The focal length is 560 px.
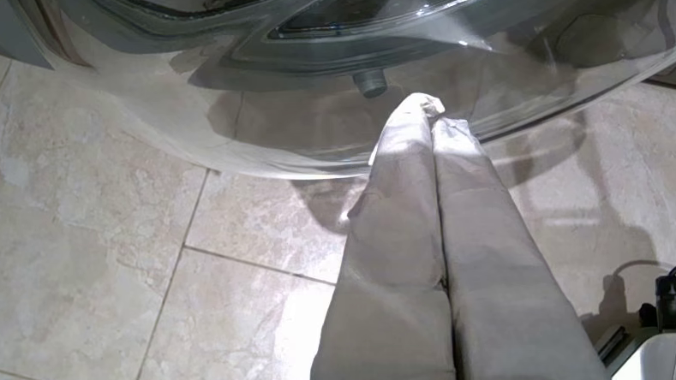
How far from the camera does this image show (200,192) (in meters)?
0.776

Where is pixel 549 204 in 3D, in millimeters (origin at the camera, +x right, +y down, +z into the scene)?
(285, 20, 734)

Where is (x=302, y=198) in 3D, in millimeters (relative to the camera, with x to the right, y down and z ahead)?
(-45, 12, 763)

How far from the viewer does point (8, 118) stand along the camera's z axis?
824 millimetres

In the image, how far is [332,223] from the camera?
75.2 centimetres

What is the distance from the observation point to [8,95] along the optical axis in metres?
0.833

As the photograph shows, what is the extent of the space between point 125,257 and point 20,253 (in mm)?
141

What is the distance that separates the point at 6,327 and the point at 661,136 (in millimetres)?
908

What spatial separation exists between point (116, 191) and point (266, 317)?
271mm

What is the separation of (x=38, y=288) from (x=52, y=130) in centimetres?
21.9

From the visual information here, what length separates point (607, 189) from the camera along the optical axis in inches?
28.87

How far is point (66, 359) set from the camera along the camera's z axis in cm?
74.0

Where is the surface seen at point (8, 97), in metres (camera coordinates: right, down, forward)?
(-0.471, -0.135, 0.832)

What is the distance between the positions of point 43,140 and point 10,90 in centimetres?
9.8

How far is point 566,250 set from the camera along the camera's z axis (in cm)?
71.9

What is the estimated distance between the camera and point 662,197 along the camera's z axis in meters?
0.725

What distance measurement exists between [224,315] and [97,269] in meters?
0.181

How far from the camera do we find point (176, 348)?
2.401 feet
